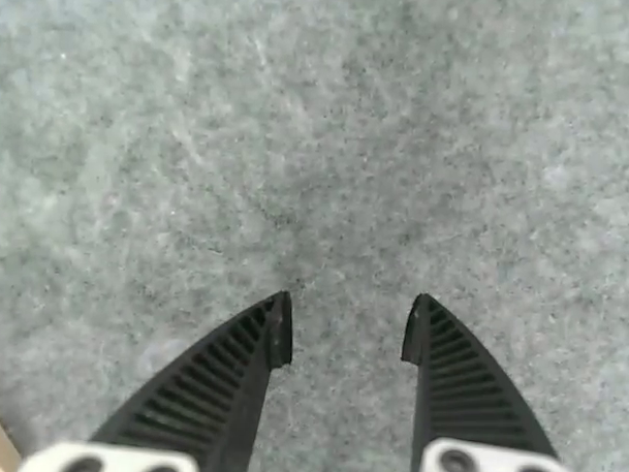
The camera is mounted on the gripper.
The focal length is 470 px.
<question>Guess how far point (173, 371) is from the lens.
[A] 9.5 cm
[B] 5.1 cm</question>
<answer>[A]</answer>
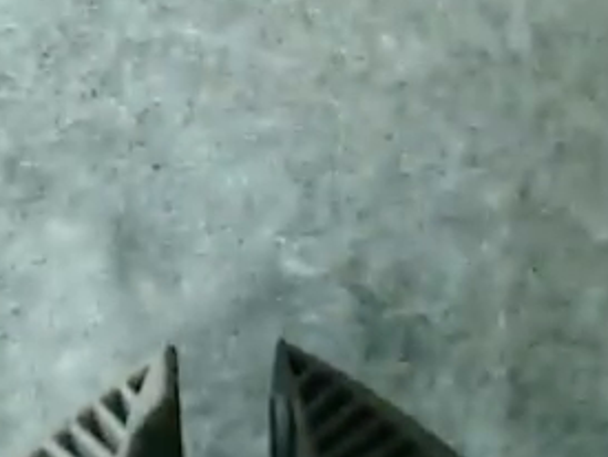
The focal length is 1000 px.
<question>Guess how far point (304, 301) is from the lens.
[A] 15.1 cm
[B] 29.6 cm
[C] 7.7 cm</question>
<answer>[A]</answer>
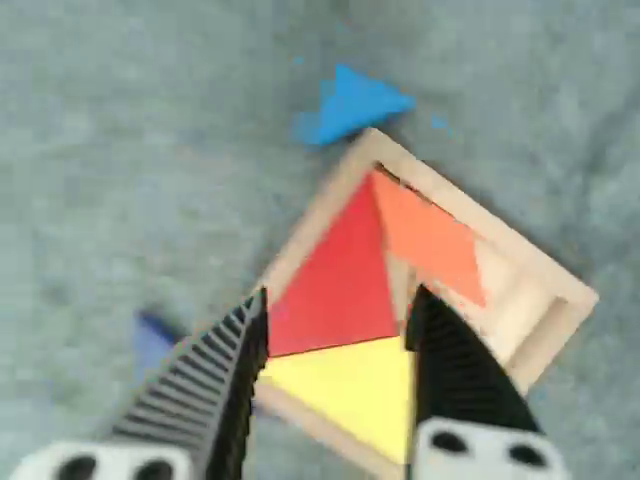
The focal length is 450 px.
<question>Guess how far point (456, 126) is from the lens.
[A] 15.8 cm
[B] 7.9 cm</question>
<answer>[A]</answer>
